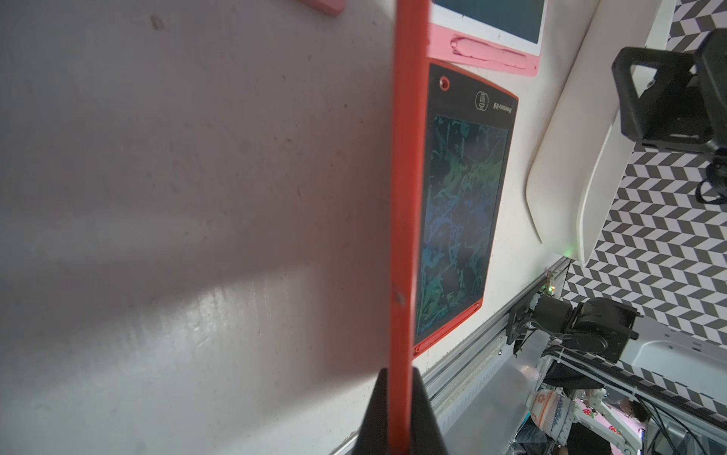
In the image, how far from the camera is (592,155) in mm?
275

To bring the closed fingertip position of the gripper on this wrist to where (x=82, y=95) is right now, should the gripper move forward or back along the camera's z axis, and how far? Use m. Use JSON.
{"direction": "back", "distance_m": 0.022}

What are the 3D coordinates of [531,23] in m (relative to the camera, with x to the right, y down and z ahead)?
(0.126, -0.171, 0.213)

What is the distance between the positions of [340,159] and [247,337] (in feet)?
0.32

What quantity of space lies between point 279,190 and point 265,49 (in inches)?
2.07

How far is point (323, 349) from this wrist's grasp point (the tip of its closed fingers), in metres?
0.08

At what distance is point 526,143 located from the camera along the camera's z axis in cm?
30.1

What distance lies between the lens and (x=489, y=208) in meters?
0.24

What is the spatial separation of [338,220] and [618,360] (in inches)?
18.68

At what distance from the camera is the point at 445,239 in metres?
0.19

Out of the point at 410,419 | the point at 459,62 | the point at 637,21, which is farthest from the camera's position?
the point at 637,21

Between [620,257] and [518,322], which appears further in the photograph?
[620,257]

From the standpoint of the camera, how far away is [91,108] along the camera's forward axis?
2.96 inches

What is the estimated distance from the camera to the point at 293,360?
0.488 feet

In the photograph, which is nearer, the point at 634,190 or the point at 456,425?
the point at 456,425

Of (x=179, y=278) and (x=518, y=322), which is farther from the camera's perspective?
(x=518, y=322)

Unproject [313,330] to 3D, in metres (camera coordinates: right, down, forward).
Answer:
(-0.040, 0.051, 0.154)

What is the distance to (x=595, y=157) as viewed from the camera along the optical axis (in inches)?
10.73

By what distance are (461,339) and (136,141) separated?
1.070ft

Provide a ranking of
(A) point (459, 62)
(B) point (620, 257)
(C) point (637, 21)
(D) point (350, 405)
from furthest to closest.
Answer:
1. (B) point (620, 257)
2. (C) point (637, 21)
3. (D) point (350, 405)
4. (A) point (459, 62)

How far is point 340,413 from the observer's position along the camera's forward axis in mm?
189

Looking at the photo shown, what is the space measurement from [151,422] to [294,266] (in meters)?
0.08

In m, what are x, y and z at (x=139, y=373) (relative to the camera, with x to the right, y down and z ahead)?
(-0.096, 0.049, 0.100)

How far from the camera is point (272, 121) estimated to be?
109 millimetres

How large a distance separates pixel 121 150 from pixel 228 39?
0.05 metres

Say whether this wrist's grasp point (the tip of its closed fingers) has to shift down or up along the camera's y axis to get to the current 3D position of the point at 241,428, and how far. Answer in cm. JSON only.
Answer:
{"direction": "down", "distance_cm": 4.3}

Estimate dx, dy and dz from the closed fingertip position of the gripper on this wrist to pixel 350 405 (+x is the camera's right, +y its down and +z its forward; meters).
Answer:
(-0.024, 0.068, 0.099)
